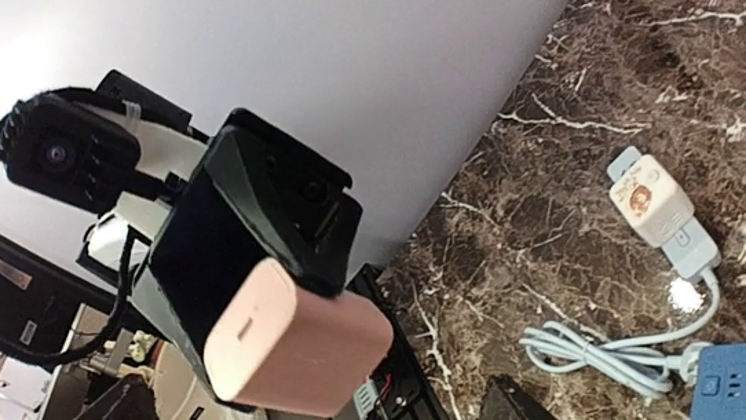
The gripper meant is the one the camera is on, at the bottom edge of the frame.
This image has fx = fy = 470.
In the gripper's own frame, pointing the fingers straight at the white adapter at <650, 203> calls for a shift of 29 cm to the right and 9 cm down.
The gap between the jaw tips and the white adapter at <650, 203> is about 38 cm.
